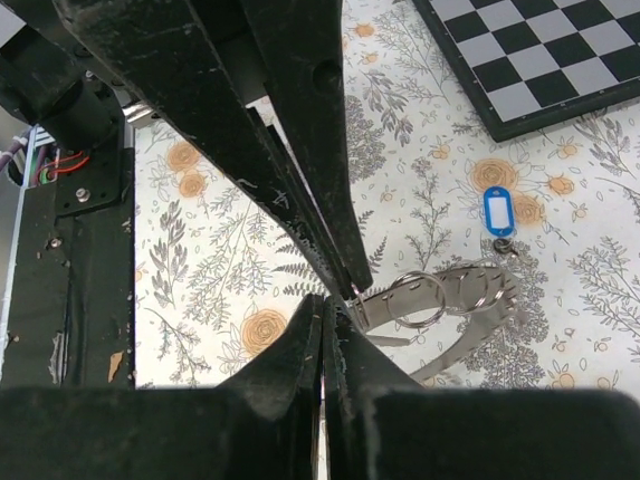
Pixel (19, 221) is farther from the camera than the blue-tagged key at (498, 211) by 9.7 centimeters.
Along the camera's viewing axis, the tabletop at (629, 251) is 36.9 centimeters out.
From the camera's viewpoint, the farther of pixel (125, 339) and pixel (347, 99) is pixel (347, 99).
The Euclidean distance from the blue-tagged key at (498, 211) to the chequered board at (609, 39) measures 20.3 centimeters.
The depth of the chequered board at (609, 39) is 44.0 centimeters.
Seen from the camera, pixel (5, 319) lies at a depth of 44.6 centimeters.
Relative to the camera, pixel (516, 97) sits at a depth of 43.1 centimeters.
